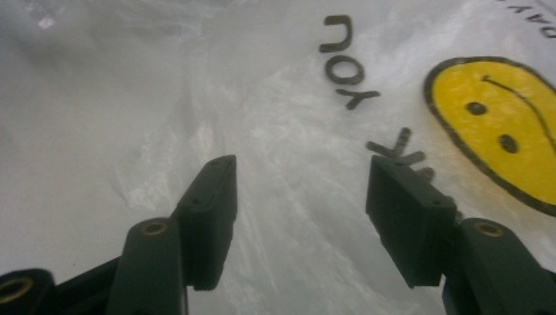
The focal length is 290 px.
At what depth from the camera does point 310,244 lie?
146 millimetres

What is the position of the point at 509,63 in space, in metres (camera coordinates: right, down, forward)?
(0.158, -0.064, 0.192)

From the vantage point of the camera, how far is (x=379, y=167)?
0.305 ft

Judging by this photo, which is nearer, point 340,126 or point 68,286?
point 68,286

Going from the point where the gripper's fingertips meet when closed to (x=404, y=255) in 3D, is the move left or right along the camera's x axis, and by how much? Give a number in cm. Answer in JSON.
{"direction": "right", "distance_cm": 2.6}

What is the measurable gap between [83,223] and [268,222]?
0.097 m

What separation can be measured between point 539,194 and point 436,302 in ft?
0.266

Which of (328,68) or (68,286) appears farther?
(328,68)

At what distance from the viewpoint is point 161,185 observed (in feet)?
0.520

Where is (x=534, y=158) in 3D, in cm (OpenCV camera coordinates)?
(14.4, 0.0, 15.9)

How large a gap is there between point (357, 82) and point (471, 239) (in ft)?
0.474

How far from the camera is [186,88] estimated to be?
18.7 centimetres

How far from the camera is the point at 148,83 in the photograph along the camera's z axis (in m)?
0.189

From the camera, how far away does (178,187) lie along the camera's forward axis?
15.9 centimetres

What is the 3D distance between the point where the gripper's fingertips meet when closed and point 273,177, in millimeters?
50

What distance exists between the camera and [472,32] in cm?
21.0

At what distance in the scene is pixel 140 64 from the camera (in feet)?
0.641

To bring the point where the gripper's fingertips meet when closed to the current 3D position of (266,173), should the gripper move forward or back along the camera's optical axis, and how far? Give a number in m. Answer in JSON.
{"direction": "forward", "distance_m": 0.049}

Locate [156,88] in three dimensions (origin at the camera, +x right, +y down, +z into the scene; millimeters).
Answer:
(-80, -45, 187)

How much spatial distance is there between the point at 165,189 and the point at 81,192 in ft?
0.149

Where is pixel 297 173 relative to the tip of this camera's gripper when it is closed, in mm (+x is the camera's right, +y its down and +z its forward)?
(2, 3, 49)

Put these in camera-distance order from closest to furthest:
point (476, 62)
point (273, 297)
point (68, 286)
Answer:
point (68, 286)
point (273, 297)
point (476, 62)

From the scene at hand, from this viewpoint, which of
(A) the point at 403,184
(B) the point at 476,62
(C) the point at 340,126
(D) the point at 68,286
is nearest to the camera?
(D) the point at 68,286

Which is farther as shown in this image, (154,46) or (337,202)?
(154,46)

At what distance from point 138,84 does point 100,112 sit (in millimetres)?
29

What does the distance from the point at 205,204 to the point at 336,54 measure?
0.538ft

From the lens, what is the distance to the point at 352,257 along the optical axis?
0.472 feet
